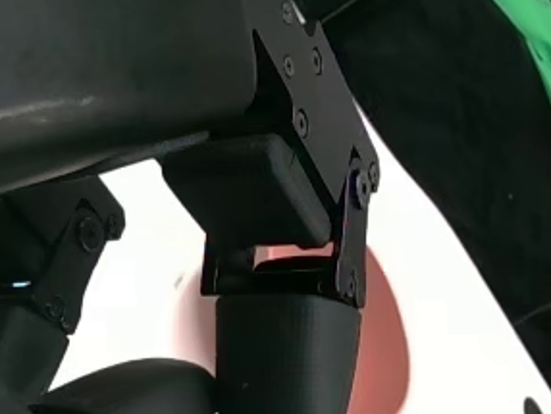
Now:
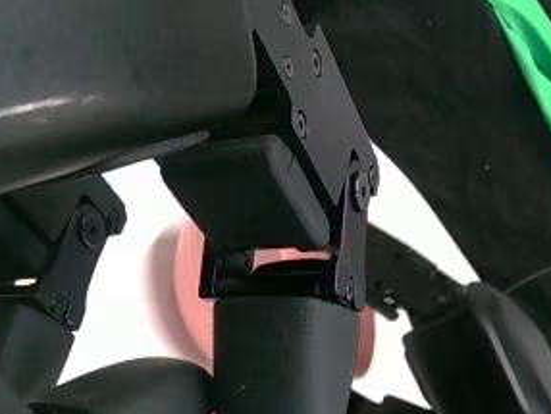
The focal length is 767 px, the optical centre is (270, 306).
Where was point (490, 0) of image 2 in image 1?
[522, 31]
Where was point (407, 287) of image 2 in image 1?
moved
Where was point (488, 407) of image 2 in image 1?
moved
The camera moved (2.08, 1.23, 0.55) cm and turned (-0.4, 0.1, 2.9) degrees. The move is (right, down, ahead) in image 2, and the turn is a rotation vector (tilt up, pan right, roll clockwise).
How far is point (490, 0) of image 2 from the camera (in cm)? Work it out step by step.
In image 1: (522, 31)
Lens distortion: small
Corrected for the turn = (522, 31) rotated by (0.4, -0.1, -2.9) degrees = (507, 13)
Parallax in x = 507 - 490 = 17 px
Pixels from centre = 507 - 270 = 237 px
Depth = (focal length * move right - pixels from centre * move ahead) / parallax = (767 * 2.08 - 237 * 0.55) / 17 = (1595.36 - 130.35) / 17 = 1465.01 / 17 = 86.2 cm
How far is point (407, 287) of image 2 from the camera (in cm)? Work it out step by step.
In image 1: it moved, so can't triangulate
Estimated depth: about 28.5 cm
